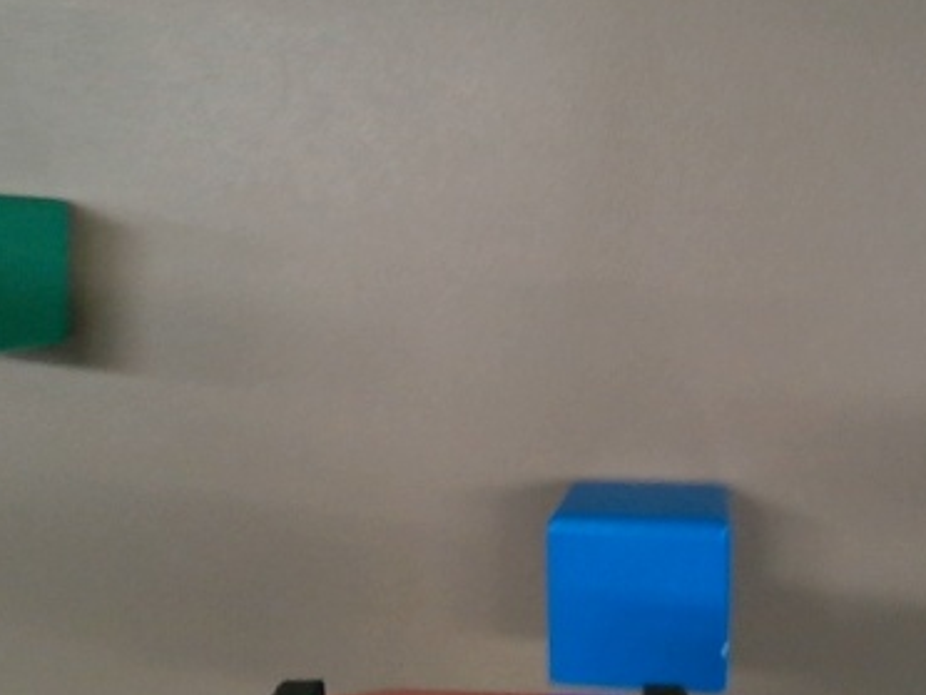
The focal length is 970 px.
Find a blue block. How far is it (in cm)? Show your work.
Position in the image: (636, 551)
Opposite edges: (636, 687), (641, 485)
Span in pixels = √((641 − 636)² + (687 − 485)²) = 202 px
Real span ≈ 5.9 cm
Distance = focal length × real span / span in pixels = 970 × 5.9 / 202 = 28.3 cm
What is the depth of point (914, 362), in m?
0.287
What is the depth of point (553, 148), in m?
0.296
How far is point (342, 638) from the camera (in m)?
0.332
